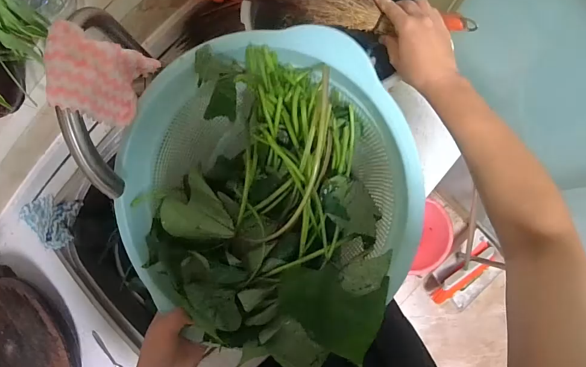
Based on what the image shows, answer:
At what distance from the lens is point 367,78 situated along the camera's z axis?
29.7 centimetres

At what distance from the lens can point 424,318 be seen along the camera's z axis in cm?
127.7

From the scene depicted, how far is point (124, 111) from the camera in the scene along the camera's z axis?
0.347m

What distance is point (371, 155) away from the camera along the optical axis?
376mm

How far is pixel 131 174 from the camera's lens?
14.56 inches

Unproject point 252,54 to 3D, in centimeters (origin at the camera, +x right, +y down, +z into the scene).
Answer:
(-3.9, -11.9, 33.0)

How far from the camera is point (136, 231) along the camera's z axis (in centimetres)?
38.4

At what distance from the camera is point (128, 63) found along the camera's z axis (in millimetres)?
325

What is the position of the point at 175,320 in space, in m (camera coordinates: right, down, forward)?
(-0.117, 0.140, 0.343)

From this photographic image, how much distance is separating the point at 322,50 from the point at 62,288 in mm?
687

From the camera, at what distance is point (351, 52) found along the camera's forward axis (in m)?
0.296

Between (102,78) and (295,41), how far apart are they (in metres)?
0.180

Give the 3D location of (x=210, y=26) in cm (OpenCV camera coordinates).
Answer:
(-14.8, -27.3, 60.1)

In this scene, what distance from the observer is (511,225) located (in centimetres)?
29.5

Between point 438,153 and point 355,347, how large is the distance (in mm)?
424
